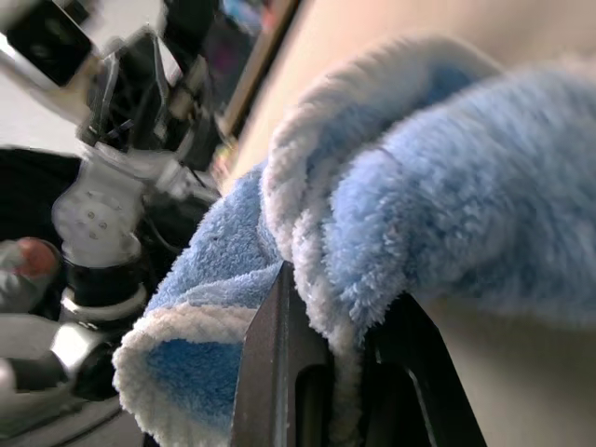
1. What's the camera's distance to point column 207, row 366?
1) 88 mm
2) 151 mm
1) 88 mm
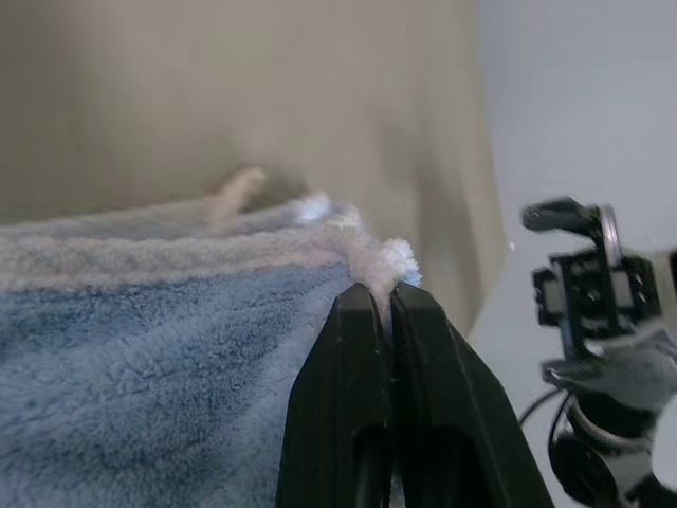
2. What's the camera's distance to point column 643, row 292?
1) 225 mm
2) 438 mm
1) 225 mm
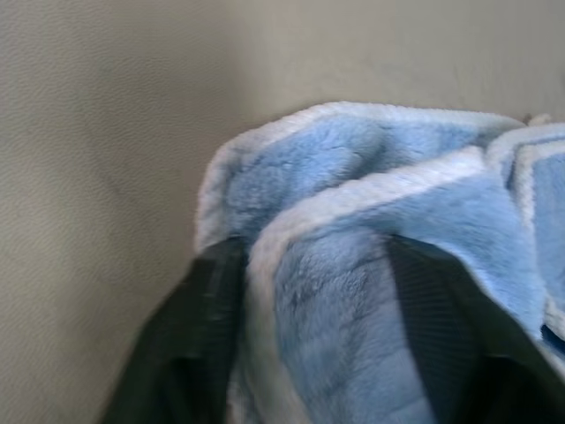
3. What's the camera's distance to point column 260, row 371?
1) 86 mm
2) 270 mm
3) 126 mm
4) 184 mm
1) 86 mm
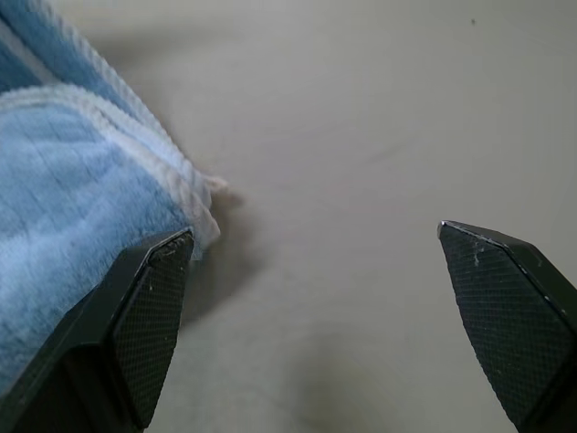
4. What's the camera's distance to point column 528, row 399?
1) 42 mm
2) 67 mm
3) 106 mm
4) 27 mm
2) 67 mm
